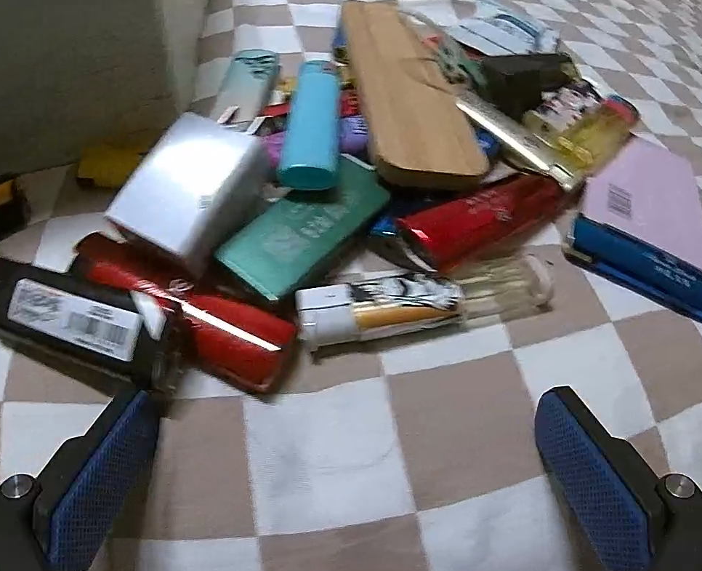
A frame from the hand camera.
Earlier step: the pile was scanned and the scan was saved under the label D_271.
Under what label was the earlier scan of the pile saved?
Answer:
D_271
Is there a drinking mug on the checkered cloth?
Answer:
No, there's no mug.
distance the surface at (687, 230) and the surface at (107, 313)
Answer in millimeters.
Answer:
Approximately 219 millimeters
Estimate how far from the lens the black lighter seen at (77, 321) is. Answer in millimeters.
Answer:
Approximately 107 millimeters
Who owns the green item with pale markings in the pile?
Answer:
Can't tell from the photo.
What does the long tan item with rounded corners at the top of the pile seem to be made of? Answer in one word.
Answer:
Wood
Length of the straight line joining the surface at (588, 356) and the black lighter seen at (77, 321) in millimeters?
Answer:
Approximately 150 millimeters
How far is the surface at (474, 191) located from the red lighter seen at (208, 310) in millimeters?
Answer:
Approximately 95 millimeters
